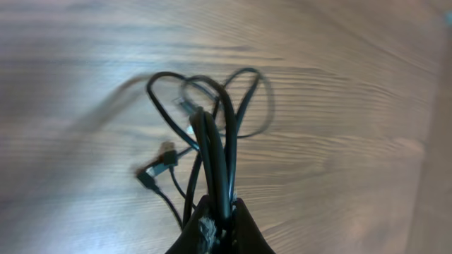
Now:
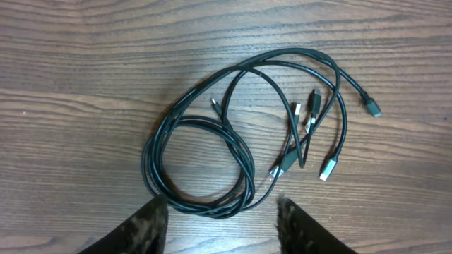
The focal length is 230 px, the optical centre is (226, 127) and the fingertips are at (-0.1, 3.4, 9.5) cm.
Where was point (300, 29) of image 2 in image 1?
[157, 50]
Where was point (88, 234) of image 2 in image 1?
out of view
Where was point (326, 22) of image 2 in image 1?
[181, 45]
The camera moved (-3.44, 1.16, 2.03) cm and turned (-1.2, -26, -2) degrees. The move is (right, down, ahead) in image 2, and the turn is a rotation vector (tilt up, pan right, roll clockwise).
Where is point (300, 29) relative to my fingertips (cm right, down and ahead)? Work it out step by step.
Match in image 1: (157, 50)
Lens distortion: small
Without the rotation = (157, 50) rotated by (1.2, 26, 2) degrees = (266, 46)
Disparity in x = 266 - 300 = -34 px
Pixels from centre = 266 - 226 = 40 px
Depth = (focal length * move right - pixels from centre * move ahead) / disparity = (230 * (-3.44) - 40 * 2.03) / (-34) = (-791.2 - 81.2) / (-34) = -872.4 / (-34) = 25.7 cm
Right of the camera = (x - centre x) * depth / focal length = (300 - 226) * 25.7 / 230 = 8.3 cm
Down from the camera = (y - centre y) * depth / focal length = (29 - 127) * 25.7 / 230 = -11.0 cm
From the fingertips = (right, down, depth) - fingertips = (8.3, -11.0, 25.7) - (-0.1, 3.4, 9.5) = (8.4, -14.4, 16.2) cm
Between the fingers? no
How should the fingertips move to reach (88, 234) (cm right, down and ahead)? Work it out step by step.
Match in image 1: out of view, so can't triangulate
Estimated depth: about 26.2 cm
Right of the camera: about -15.9 cm
Down from the camera: about 12.4 cm
From the fingertips = (right, down, depth) - fingertips = (-15.9, 12.4, 26.2) - (-0.1, 3.4, 9.5) = (-15.8, 9.0, 16.7) cm
Between the fingers? no
